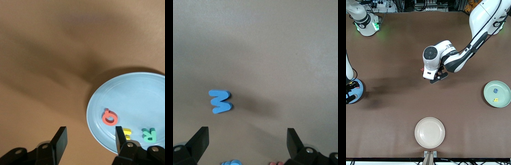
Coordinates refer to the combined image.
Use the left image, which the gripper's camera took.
Compared with the fingertips, the round light-blue plate near (154, 92) sits off to the side by 109 millimetres right.
In this camera frame, the fingers aim at the round light-blue plate near (154, 92) once they move up.
Looking down the gripper's axis, the fingertips are behind the round light-blue plate near (154, 92) by 76 millimetres.
